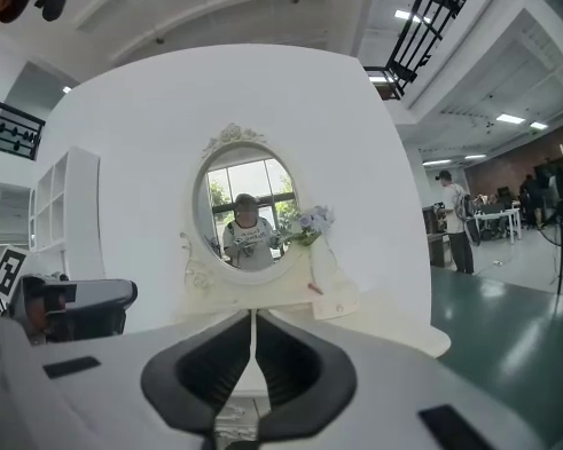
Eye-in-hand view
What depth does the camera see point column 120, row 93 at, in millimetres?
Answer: 834
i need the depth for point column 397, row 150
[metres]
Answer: 0.759
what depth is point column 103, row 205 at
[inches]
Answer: 30.5
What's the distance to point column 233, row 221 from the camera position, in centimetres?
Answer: 74.5
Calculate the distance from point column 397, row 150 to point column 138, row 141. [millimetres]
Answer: 1452
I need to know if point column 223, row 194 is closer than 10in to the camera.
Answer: No
